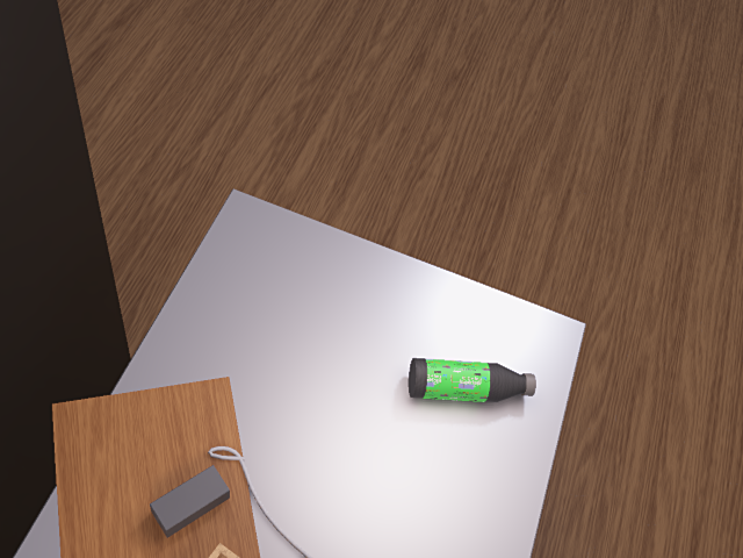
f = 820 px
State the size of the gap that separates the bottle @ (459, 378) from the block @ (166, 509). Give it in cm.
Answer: 25.7
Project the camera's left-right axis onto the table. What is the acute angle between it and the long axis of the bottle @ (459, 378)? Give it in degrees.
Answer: 0
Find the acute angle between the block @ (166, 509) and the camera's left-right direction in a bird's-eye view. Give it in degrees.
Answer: 37
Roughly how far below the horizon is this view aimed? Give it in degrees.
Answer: 57
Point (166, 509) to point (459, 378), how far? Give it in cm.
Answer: 38.7
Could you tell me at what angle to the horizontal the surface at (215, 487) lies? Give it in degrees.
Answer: 0
